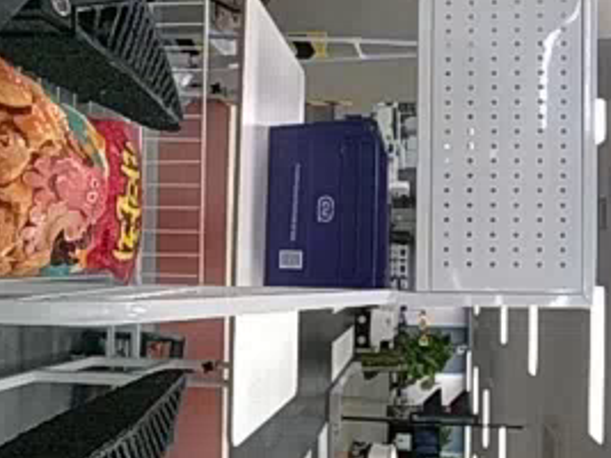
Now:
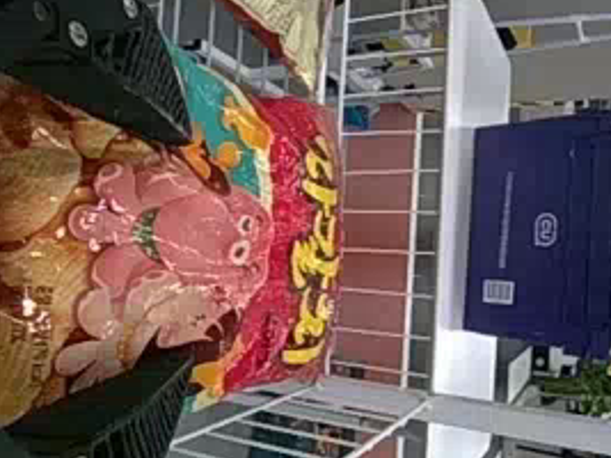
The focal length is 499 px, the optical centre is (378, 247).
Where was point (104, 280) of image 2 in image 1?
[38, 202]
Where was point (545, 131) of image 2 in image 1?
[322, 132]
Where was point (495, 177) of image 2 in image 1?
[286, 167]
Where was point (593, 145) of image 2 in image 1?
[357, 144]
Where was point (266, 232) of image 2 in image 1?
[104, 188]
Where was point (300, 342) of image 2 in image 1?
[122, 248]
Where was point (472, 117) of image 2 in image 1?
[267, 117]
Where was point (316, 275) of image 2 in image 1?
[128, 214]
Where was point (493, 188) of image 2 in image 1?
[285, 176]
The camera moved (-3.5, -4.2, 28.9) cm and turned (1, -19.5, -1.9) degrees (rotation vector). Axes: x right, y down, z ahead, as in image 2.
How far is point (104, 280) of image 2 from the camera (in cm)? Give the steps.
In image 1: (38, 202)
Lens distortion: small
With the camera's turn undone = (38, 202) rotated by (-1, 19.5, 1.9) degrees = (248, 210)
Parallax in x = 248 - 104 = 144 px
Pixels from centre = 248 - 378 = -130 px
Depth = (focal length × move right - pixels from centre × move ahead) / parallax = (499 × (-3.5) - (-130) × 28.9) / 144 = (-1746.5 - (-3757)) / 144 = 2010.5 / 144 = 14.0 cm
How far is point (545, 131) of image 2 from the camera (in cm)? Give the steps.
In image 1: (322, 132)
Lens distortion: small
With the camera's turn undone = (322, 132) rotated by (-1, 19.5, 1.9) degrees = (498, 140)
Parallax in x = 498 - 545 = -47 px
Pixels from centre = 498 - 378 = 120 px
Depth = (focal length × move right - pixels from centre × move ahead) / parallax = (499 × (-3.5) - 120 × 28.9) / (-47) = (-1746.5 - 3468) / (-47) = -5214.5 / (-47) = 110.9 cm
